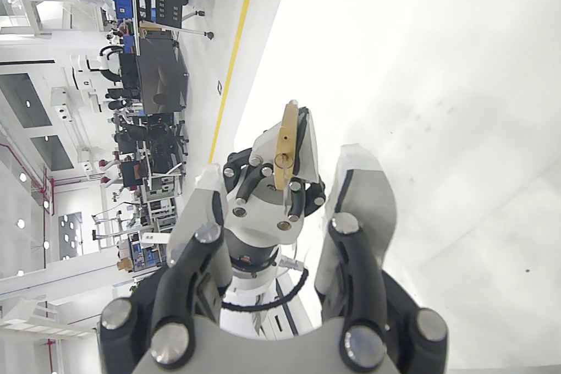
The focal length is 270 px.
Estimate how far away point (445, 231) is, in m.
0.284
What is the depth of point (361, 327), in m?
0.060
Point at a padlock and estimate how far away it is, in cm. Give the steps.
Location: (286, 138)
Opposite edges: (281, 189), (289, 102)
Span in pixels = √((289 − 281)² + (189 − 102)²) = 87 px
Real span ≈ 5.6 cm
Depth = focal length × real span / span in pixels = 270 × 5.6 / 87 = 17.4 cm
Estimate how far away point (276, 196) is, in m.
0.210
